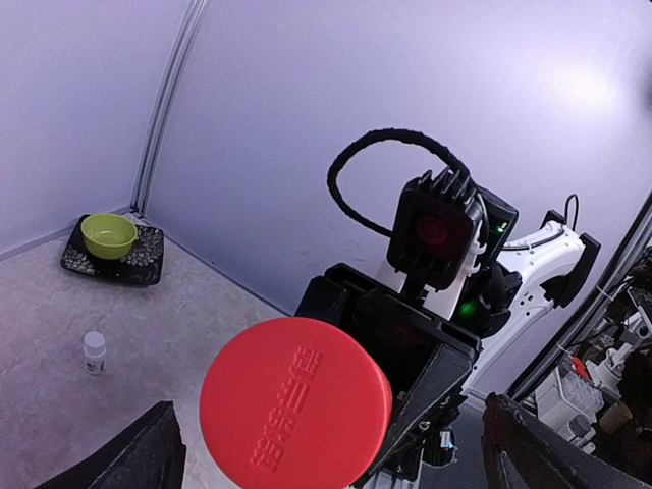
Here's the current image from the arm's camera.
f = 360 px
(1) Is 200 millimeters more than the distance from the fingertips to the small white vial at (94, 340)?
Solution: No.
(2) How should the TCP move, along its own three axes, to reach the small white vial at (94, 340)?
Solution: Left 305 millimeters, down 198 millimeters, forward 236 millimeters.
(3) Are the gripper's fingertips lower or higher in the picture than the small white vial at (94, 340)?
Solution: Lower.
